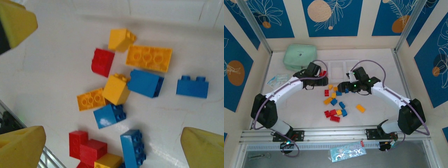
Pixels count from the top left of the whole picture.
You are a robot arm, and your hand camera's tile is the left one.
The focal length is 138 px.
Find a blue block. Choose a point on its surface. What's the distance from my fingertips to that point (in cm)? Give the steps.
Where the fingertips would meet: at (113, 133), depth ≈ 9.4 cm
Blue block: at (145, 83), depth ≈ 18.8 cm
Forward = object depth − fingertip depth = 18.8 − 9.4 = 9.4 cm
Right of the fingertips ≈ 4.5 cm
Down from the fingertips ≈ -3.4 cm
Distance = √(forward² + right² + down²) = √(9.4² + 4.5² + (-3.4)²) = 11.0 cm
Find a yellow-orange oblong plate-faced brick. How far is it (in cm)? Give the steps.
Location: (148, 57)
Opposite edges: (127, 53), (169, 60)
Span in the image = √((169 − 127)² + (60 − 53)²) = 43 px
Physical span ≈ 6.4 cm
Distance from the camera = focal length × physical span / span in the image = 138 × 6.4 / 43 = 20.5 cm
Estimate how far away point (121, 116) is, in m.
0.224
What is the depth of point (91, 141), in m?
0.266
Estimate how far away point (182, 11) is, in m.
0.157
